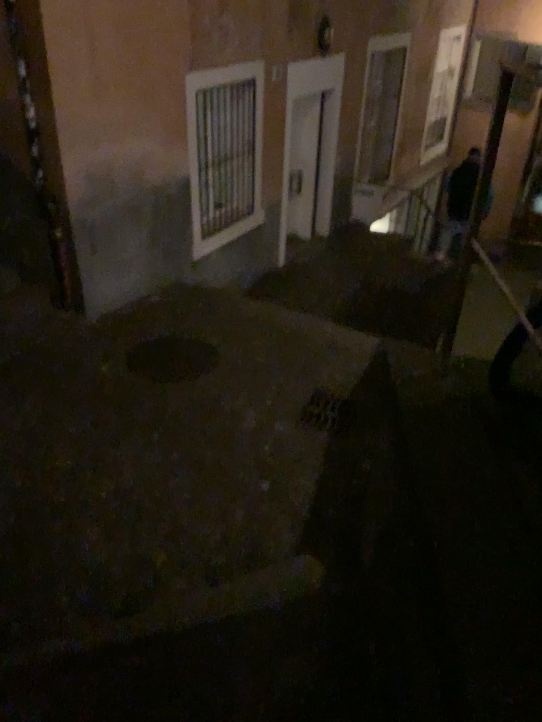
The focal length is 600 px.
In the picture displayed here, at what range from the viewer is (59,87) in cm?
441

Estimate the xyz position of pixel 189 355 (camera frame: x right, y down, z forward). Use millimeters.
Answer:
(-659, 18, 4918)

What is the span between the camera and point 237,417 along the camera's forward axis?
4176 millimetres

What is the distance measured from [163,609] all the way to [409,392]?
1.60 meters

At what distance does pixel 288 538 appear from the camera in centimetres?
316

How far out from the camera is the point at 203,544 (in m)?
3.13

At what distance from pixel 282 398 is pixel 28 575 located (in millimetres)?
2108

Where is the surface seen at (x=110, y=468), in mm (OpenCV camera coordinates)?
(-969, 698, 3652)

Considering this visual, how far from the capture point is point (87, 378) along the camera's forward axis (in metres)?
4.52

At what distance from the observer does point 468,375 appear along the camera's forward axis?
1930 millimetres

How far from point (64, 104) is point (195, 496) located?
122 inches

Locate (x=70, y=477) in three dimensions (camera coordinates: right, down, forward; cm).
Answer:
(-118, 73, 356)

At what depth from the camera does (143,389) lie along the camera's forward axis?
4.42 metres

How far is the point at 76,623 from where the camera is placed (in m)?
2.63

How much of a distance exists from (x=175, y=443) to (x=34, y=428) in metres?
0.94

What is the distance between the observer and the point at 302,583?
2.64 m
